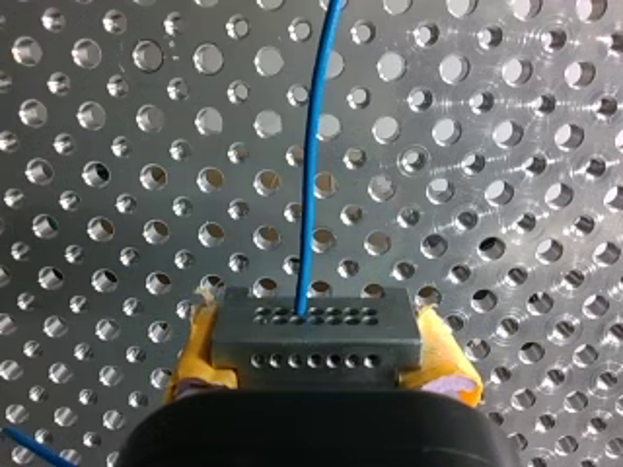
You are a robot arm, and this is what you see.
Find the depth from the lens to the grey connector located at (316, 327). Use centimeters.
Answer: 12.3
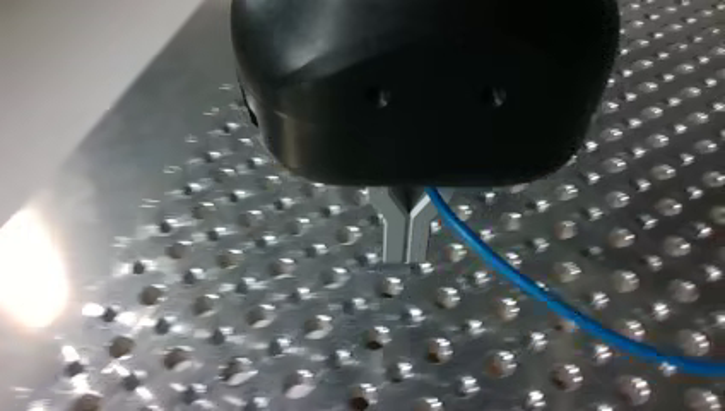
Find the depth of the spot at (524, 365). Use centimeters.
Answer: 16.5
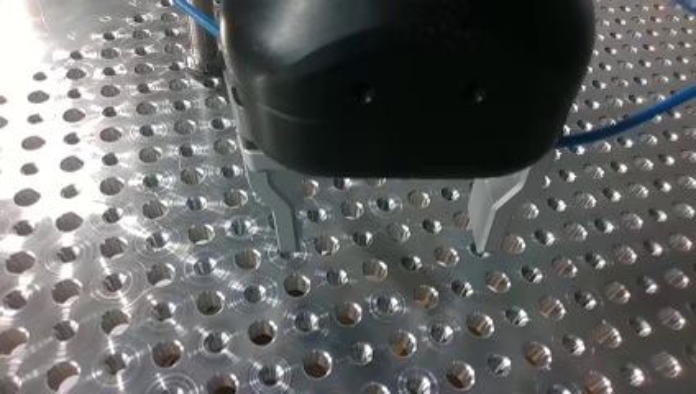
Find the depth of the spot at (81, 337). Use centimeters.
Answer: 15.1
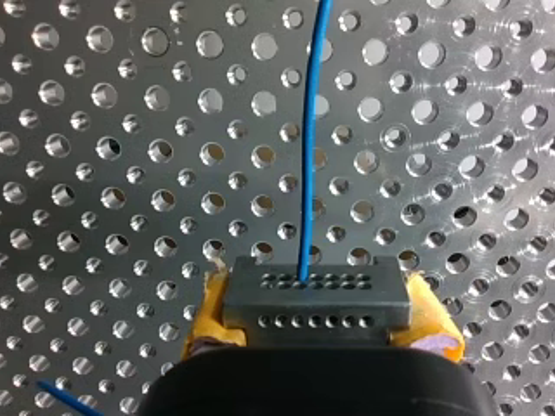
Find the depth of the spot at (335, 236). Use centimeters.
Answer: 21.4
